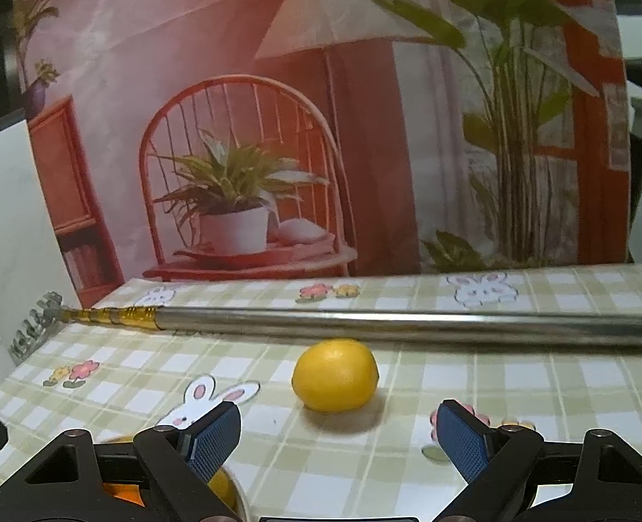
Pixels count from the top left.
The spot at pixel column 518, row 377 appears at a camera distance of 279 millimeters.
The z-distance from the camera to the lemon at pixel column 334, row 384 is 267 millimeters.
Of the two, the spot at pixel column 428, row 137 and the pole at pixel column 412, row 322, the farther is the spot at pixel column 428, row 137.
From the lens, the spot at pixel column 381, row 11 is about 554 millimeters away.
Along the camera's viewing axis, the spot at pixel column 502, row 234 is 640 millimeters out.
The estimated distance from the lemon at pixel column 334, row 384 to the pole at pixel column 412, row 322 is 108 millimeters.
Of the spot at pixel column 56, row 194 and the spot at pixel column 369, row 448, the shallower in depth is the spot at pixel column 369, row 448.
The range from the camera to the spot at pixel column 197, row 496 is 62 millimeters.
